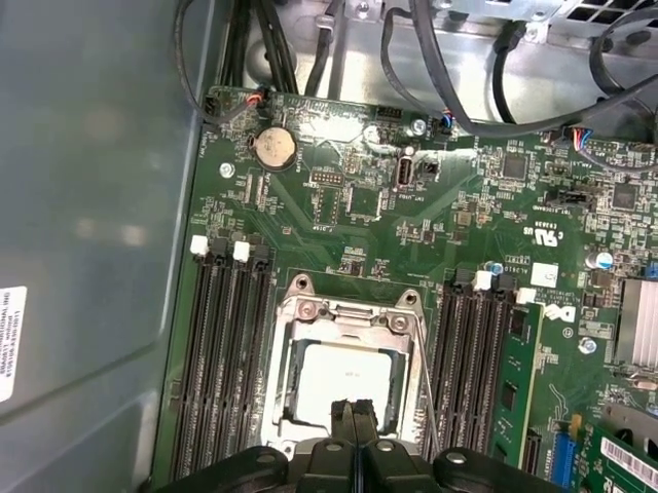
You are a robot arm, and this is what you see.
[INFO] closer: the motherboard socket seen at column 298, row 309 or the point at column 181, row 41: the point at column 181, row 41
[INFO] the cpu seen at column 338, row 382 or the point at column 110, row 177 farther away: the cpu seen at column 338, row 382
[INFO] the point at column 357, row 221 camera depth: 20.9 centimeters
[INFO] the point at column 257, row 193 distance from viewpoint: 20.9 centimeters
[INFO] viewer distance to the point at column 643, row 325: 19.7 centimeters
